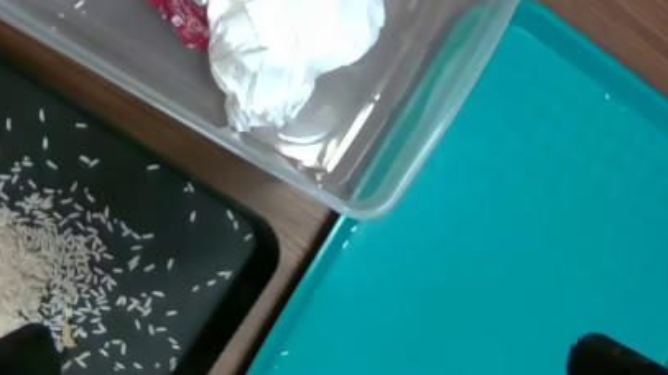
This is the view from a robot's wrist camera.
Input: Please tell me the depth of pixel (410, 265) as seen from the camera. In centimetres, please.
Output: It's about 37.2 centimetres away.
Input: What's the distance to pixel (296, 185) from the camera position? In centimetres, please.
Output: Roughly 32.4 centimetres.
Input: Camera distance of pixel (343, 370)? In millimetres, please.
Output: Approximately 368 millimetres.
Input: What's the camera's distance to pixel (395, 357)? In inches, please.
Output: I'd say 14.8 inches.
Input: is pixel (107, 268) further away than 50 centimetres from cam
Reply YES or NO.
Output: NO
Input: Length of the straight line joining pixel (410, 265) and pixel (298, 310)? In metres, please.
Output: They're about 0.082 metres apart.
